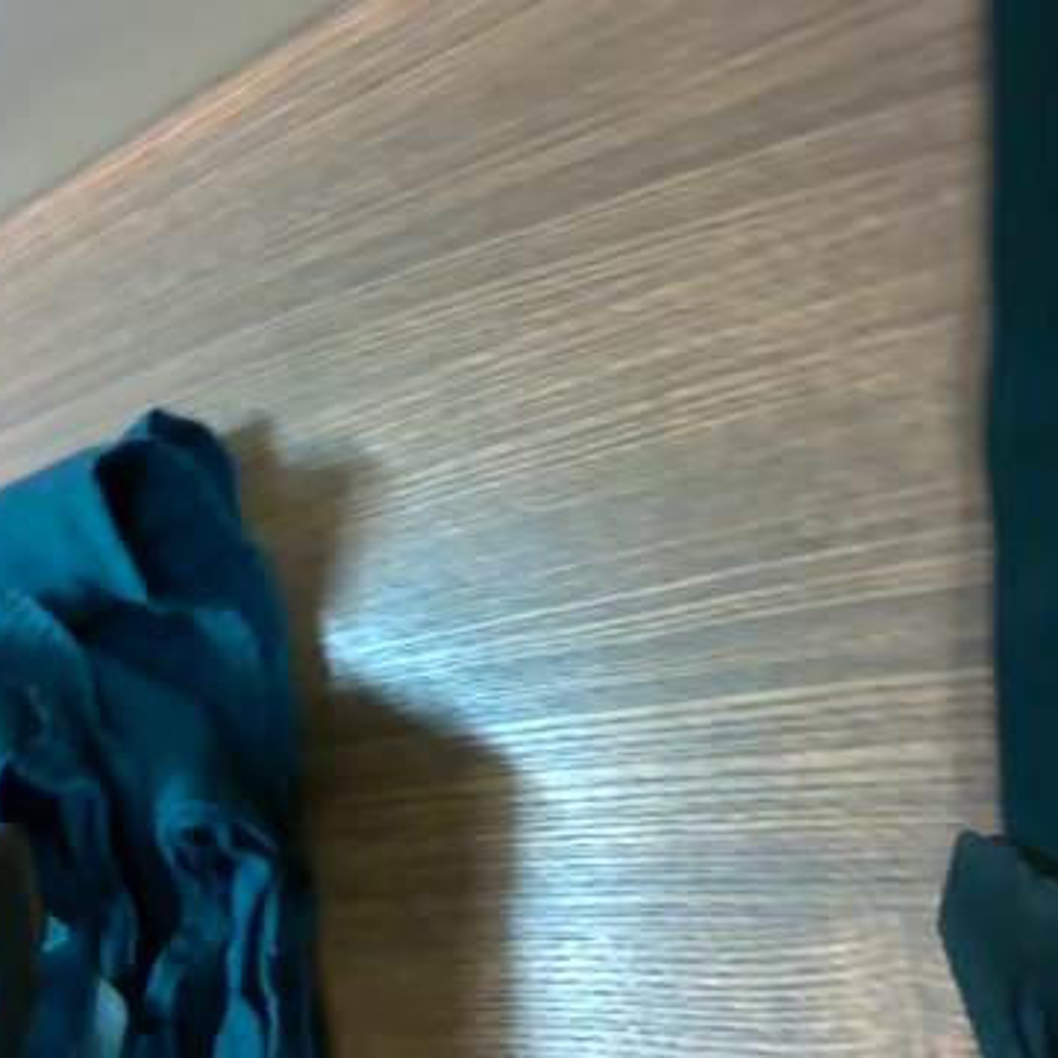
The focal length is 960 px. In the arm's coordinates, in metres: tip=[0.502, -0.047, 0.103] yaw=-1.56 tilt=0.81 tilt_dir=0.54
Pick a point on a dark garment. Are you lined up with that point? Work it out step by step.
Dark garment: pixel (24, 674)
Spot straight below the gripper: (775, 822)
Offset right in the picture ≈ -0.171 m
Offset up in the picture ≈ 0.031 m
Picture right, in the arm's axes = (cos(yaw), sin(yaw)) = (cos(-1.56), sin(-1.56)) = (0.011, -1.000)
Picture up, in the arm's axes = (-sin(yaw), cos(yaw)) = (1.000, 0.011)
Move = offset right × picture right + offset up × picture up = -0.171 × (0.011, -1.000) + 0.031 × (1.000, 0.011) = (0.029, 0.171) m
New position = tip + move = (0.502, -0.047) + (0.029, 0.171) = (0.531, 0.124) m
Length of the move = √(0.029² + 0.171²) = 0.173 m
Lined up (within 0.02 m)? 0.173 ≥ 0.02, so no
